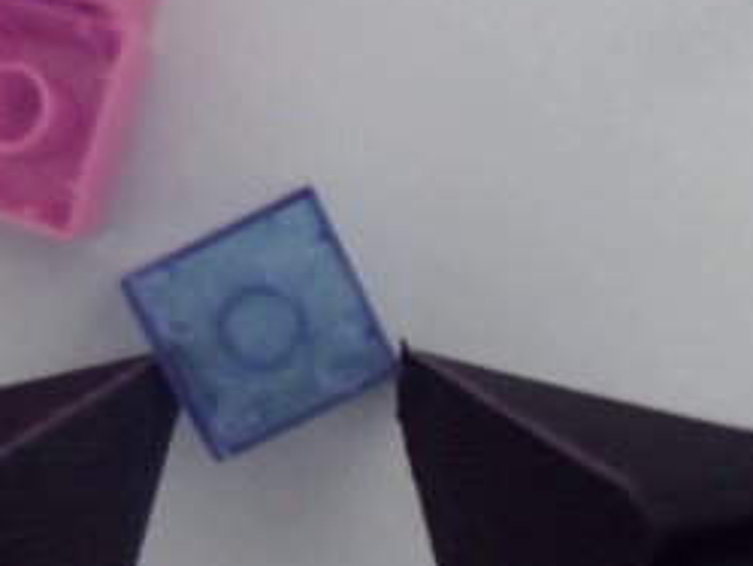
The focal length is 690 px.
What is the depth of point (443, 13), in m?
0.116
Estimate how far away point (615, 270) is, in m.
0.117
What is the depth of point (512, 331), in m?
0.116
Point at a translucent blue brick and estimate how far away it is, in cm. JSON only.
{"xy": [249, 301], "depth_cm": 9.8}
